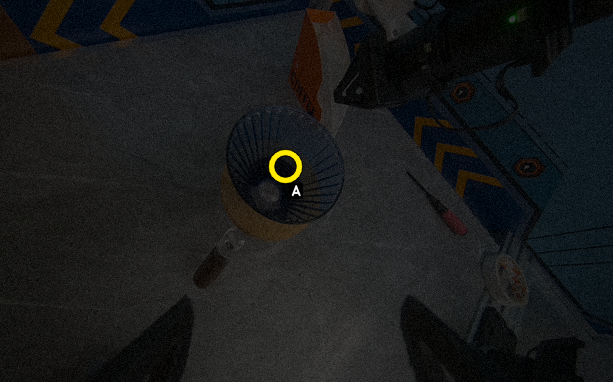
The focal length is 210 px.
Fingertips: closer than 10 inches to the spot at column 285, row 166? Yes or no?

Yes.

